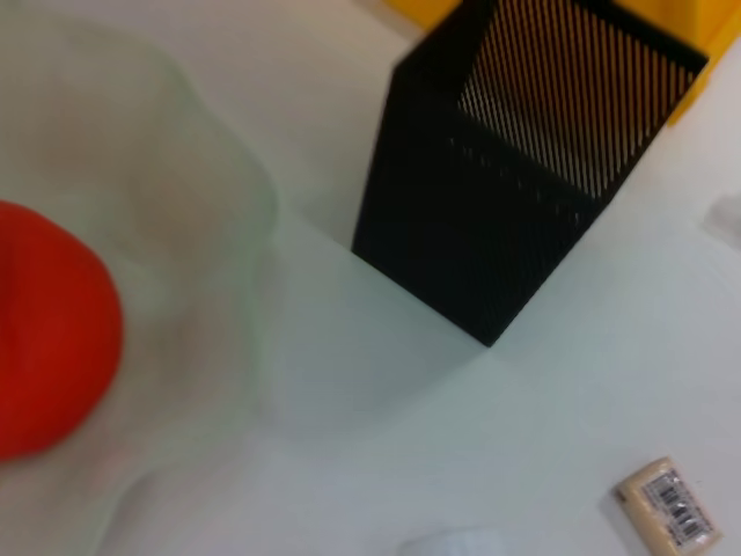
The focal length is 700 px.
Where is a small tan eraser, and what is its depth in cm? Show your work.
Pixel: (667, 514)
Endpoints: (640, 533), (694, 496)
Apparent size = sqrt((694 - 640)**2 + (533 - 496)**2) = 65 px
Real size ~ 2.4 cm
Distance from the camera = focal length * real size / apparent size = 700 * 2.4 / 65 = 25.8 cm
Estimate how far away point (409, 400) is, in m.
0.269
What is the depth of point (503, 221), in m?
0.218
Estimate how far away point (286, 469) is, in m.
0.253
